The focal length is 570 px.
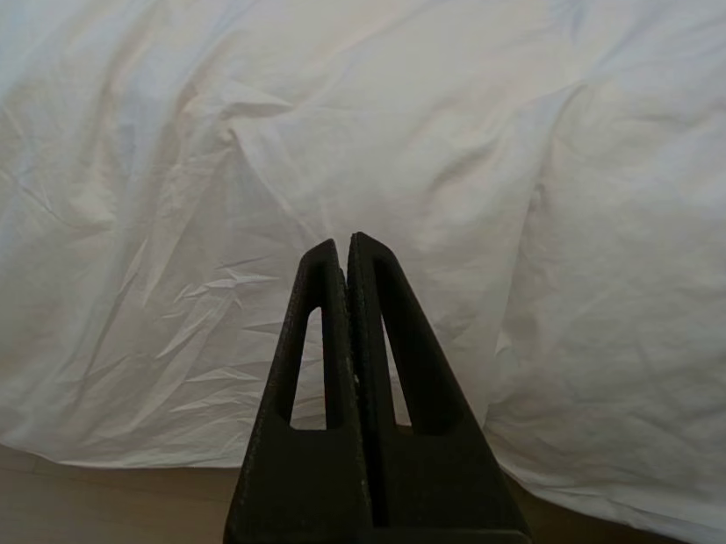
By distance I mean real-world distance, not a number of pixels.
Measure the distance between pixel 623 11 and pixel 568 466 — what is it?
0.366 meters

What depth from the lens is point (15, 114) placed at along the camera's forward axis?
425 mm

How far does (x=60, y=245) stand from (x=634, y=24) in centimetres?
47.2

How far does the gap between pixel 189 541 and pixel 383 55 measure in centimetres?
63.4

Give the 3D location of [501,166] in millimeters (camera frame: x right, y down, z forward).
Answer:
(89, -69, 393)

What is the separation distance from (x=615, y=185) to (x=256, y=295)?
0.259 m

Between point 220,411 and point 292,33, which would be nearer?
point 292,33

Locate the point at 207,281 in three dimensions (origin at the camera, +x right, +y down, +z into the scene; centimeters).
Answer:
(-12.3, 0.8, 44.6)

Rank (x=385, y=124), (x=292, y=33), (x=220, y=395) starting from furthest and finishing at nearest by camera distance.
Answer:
1. (x=220, y=395)
2. (x=292, y=33)
3. (x=385, y=124)

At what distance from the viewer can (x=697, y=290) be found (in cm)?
40.7

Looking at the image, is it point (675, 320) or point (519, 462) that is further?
point (519, 462)

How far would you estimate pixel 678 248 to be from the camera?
40.1 cm

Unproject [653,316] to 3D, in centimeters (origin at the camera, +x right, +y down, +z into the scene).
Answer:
(19.4, 3.0, 41.5)

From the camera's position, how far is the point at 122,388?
47.9cm

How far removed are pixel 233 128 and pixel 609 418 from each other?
35.3 centimetres

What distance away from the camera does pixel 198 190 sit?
0.421 m

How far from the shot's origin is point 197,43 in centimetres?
42.9

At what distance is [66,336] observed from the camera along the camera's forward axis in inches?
18.30

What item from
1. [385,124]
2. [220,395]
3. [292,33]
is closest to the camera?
[385,124]

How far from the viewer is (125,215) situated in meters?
0.429

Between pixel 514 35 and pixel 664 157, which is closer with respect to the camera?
pixel 664 157

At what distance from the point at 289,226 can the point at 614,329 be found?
0.775 feet

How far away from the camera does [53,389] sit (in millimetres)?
486
